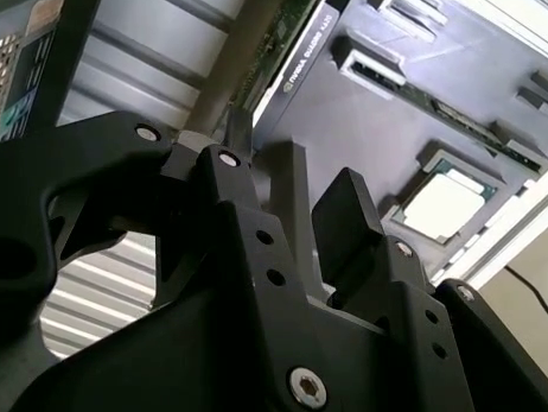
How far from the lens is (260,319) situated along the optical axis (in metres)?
0.069

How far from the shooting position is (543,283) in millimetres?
1578

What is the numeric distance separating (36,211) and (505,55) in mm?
270

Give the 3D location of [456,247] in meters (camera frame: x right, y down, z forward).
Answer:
(0.134, 0.030, 0.347)

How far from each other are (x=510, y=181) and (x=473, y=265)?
0.082 meters

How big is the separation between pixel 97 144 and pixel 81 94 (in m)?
0.216

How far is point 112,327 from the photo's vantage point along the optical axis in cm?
41.0

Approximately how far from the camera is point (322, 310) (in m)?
0.088

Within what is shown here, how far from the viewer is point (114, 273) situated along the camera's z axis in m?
0.374

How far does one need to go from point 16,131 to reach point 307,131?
0.170 metres

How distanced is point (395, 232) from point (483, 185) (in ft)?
0.222

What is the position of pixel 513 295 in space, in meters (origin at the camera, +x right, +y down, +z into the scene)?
(0.811, 0.301, 1.606)

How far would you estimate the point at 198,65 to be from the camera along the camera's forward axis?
10.80 inches

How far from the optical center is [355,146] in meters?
0.297

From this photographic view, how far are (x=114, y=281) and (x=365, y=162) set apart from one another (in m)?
0.221

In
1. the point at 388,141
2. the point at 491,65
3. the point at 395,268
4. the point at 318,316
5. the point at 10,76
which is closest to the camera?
the point at 318,316

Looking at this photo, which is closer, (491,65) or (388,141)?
(491,65)

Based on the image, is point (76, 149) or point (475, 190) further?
point (475, 190)

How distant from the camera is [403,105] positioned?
0.924 ft

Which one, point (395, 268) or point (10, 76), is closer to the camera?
point (395, 268)

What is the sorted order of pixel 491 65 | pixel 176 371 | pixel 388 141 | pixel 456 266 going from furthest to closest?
1. pixel 456 266
2. pixel 388 141
3. pixel 491 65
4. pixel 176 371

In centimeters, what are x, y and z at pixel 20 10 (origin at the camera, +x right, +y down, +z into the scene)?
(-10.6, -8.1, 18.9)

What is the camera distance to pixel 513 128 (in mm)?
289
